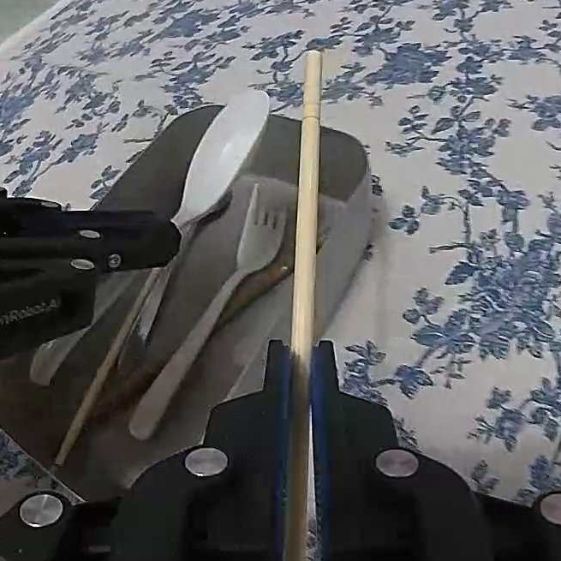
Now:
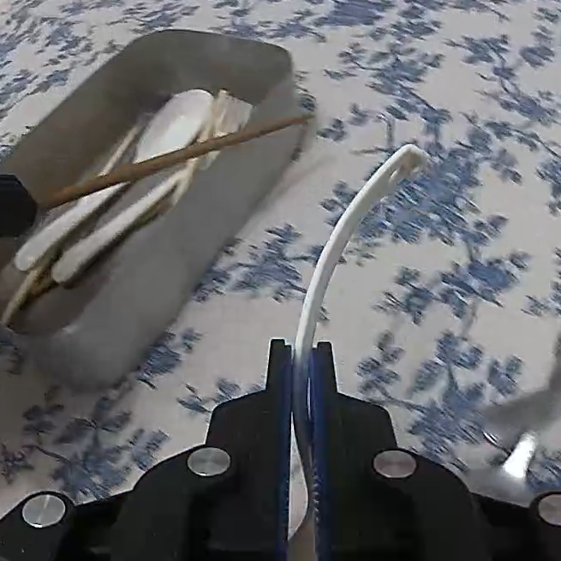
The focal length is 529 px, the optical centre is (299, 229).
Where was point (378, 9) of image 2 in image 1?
[434, 62]
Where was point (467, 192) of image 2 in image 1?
[551, 293]
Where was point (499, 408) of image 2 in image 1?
out of view
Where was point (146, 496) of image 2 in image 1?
on the gripper
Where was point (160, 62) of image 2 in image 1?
hidden
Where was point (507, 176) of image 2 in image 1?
out of view
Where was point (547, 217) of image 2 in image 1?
out of view
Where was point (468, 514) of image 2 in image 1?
on the gripper
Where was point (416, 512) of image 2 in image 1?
on the gripper
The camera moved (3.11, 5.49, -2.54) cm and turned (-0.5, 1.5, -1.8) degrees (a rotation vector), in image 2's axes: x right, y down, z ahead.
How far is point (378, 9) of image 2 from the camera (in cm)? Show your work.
In image 1: (434, 62)
Lens distortion: too large to triangulate
Depth ≈ 41.3 cm
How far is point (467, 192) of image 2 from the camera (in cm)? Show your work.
In image 1: (551, 293)
Lens distortion: too large to triangulate
Depth ≈ 27.9 cm
